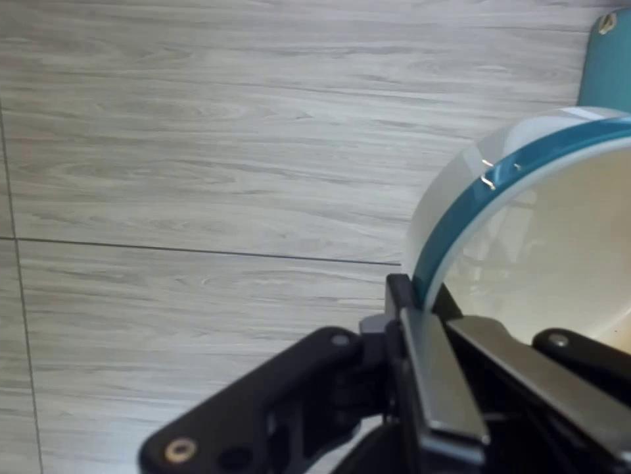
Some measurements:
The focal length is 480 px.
Input: Where along the depth axis is the point at column 322, row 262, counting from the camera?
Output: Approx. 1.5 meters.
Input: How far apart are the white bowl seen at column 537, row 243 and the point at column 213, row 152 in real space, point to point?
Output: Approx. 1.3 meters.
Input: hey which is further back, the point at column 115, row 117 or the white bowl seen at column 537, row 243
Output: The point at column 115, row 117.
Input: Find the depth of the point at column 2, row 242.
Output: Approx. 1.5 meters.
